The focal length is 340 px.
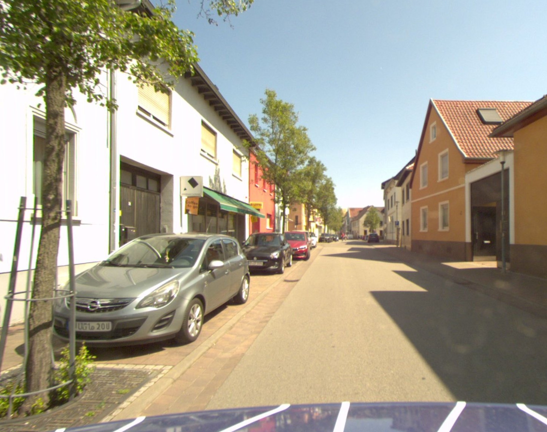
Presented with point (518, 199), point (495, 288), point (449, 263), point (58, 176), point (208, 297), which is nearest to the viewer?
point (208, 297)

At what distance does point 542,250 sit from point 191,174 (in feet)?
40.8

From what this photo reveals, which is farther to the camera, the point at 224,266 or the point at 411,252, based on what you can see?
the point at 411,252

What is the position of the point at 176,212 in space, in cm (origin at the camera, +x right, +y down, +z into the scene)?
(-304, -7, 1233)

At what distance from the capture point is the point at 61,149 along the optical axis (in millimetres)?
7859

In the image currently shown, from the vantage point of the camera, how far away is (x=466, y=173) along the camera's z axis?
15941 mm

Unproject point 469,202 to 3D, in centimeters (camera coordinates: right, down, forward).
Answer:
(989, -69, 1562)

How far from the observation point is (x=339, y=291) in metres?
8.89

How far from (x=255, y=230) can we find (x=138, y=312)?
20954 mm

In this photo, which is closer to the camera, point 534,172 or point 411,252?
point 534,172

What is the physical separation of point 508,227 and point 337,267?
291 inches

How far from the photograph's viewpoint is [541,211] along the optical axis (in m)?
9.49

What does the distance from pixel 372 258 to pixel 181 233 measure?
11574 mm

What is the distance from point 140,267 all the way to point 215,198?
813cm

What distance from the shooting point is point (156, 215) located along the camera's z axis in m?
12.0

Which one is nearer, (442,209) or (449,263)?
(449,263)

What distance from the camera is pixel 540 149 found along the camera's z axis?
9.62m

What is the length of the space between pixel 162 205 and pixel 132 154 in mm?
2440

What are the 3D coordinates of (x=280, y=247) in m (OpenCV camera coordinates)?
(0.38, 1.20, 13.07)

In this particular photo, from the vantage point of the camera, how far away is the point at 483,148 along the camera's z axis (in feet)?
53.4

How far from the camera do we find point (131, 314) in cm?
432

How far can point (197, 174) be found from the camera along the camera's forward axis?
1422cm

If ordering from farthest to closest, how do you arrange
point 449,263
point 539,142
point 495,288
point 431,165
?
point 431,165 → point 449,263 → point 539,142 → point 495,288
